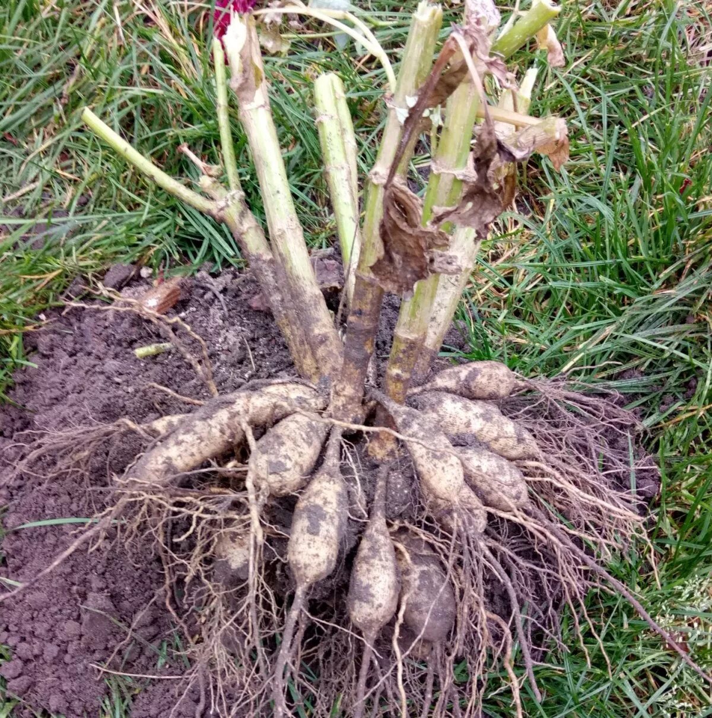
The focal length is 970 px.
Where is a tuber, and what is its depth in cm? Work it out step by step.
Pixel: (220, 429)
Opposite edges: (129, 475), (307, 386)
Span in pixels = √((307 - 129)² + (475 - 386)²) = 199 px
Actual span ≈ 14.1 cm
Depth = focal length × actual span / span in pixels = 970 × 14.1 / 199 = 68.7 cm
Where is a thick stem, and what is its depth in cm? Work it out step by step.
Pixel: (280, 197)
Opposite edges: (232, 21), (329, 378)
Span in pixels = √((329 - 232)² + (378 - 21)²) = 370 px
Actual span ≈ 27.8 cm
Depth = focal length × actual span / span in pixels = 970 × 27.8 / 370 = 72.9 cm
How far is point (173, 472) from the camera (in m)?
0.677
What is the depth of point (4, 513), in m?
0.752
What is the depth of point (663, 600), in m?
0.749
